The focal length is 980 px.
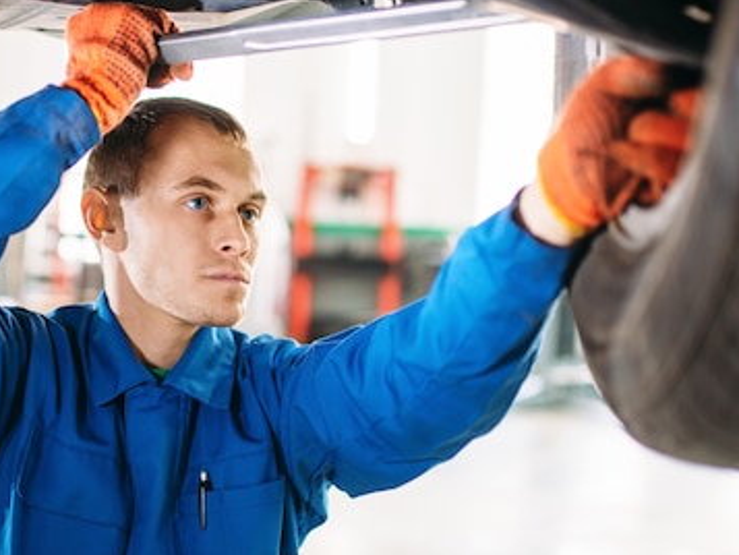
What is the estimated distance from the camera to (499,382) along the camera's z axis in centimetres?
94

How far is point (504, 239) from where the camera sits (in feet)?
2.70

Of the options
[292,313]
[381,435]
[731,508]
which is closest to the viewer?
[381,435]

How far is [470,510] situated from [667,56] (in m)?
2.79

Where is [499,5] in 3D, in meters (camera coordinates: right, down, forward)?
(0.09, -0.20, 0.73)

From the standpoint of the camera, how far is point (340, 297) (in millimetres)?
6008

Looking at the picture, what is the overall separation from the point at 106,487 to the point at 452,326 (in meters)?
0.41

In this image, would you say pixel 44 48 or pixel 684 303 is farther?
pixel 44 48

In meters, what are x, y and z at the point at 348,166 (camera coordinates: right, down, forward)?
(-0.13, -0.68, 6.09)

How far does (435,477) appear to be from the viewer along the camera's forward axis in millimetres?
3675

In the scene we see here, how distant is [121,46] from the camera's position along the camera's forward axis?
1.00 metres

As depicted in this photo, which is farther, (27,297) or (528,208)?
(27,297)

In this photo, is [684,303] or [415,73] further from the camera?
[415,73]

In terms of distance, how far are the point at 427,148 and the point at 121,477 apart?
553 centimetres

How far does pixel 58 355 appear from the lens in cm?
111

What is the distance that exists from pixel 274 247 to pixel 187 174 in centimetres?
479

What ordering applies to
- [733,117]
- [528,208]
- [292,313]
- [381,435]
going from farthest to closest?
[292,313]
[381,435]
[528,208]
[733,117]

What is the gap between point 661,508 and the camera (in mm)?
3430

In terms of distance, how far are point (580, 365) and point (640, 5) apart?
4.79 m

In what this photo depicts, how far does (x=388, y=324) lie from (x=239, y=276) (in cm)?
20

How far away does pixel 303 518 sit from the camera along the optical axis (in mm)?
1205

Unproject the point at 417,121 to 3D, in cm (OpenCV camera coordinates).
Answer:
(30, -101, 643)

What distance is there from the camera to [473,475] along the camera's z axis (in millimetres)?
3744
